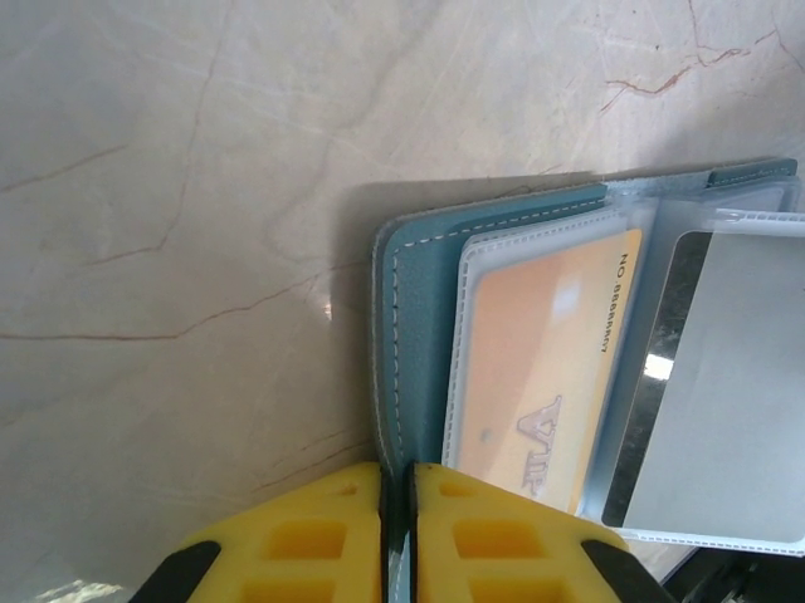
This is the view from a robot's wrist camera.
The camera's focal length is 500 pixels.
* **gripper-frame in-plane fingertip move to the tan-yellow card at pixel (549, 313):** right 0.029 m, up 0.028 m
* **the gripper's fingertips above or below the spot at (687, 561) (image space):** above
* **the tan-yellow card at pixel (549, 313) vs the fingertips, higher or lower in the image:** higher
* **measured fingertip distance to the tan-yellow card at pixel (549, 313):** 0.044 m
